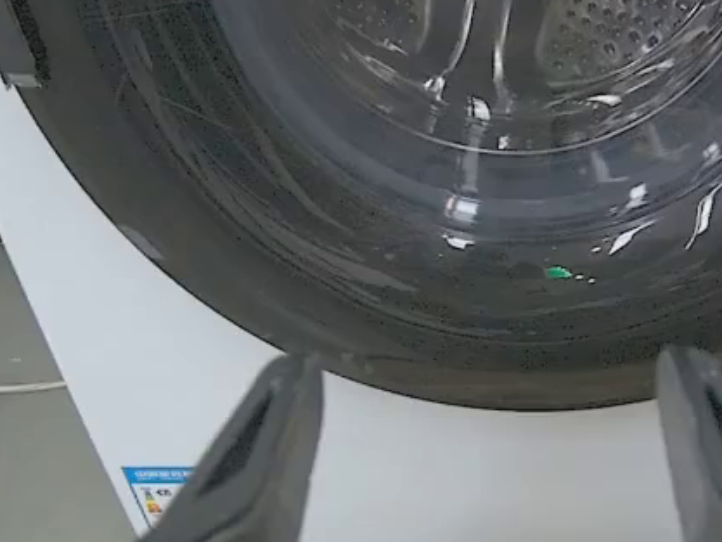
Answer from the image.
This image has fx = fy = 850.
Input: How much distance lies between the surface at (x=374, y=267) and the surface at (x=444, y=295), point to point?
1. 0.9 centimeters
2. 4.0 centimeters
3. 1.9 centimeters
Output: 2
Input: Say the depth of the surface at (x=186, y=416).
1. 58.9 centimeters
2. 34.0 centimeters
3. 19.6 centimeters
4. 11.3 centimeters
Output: 1
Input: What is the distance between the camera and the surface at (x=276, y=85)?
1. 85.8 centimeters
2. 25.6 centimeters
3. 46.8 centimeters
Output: 3
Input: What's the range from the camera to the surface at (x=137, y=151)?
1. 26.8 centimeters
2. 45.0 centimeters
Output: 2
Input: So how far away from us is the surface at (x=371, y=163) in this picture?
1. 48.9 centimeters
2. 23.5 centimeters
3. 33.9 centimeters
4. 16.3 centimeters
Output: 1
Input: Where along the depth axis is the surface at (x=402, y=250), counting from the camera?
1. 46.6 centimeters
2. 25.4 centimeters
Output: 1
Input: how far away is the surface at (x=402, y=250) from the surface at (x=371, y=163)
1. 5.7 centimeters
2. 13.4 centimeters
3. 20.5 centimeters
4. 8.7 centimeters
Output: 1
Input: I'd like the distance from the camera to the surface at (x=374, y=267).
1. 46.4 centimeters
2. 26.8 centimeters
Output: 1
